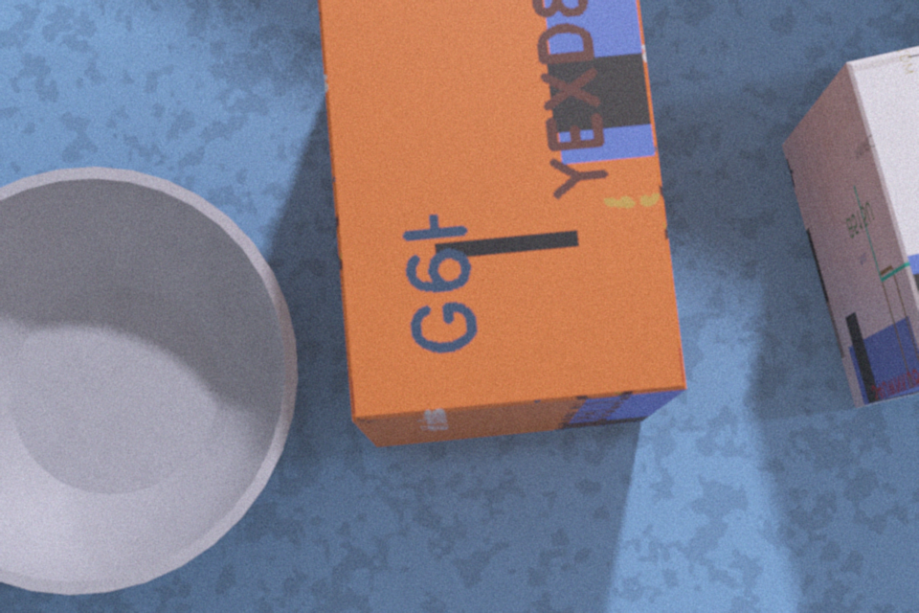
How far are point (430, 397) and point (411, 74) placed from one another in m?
0.071

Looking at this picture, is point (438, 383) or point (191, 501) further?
point (191, 501)

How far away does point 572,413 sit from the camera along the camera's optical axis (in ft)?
1.067

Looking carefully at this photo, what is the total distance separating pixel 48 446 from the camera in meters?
0.368

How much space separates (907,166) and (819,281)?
0.228 ft

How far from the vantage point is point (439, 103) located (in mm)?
304

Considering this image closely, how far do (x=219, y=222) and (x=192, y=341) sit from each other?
0.042 m

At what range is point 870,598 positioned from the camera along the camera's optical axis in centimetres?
36.4

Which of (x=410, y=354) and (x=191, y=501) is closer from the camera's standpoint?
(x=410, y=354)

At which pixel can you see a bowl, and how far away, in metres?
(130,378), 0.371 metres

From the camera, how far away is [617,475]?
1.212ft

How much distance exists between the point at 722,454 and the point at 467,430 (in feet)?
0.238

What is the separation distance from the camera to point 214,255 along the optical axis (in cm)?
36.1

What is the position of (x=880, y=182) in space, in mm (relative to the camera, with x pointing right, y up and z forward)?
(94, 28, 314)

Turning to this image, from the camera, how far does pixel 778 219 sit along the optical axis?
1.249 feet

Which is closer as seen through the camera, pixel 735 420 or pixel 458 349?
pixel 458 349

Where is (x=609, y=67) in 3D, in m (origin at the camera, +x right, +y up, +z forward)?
(0.033, 0.052, 0.305)

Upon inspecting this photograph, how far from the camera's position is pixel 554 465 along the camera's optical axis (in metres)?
0.370
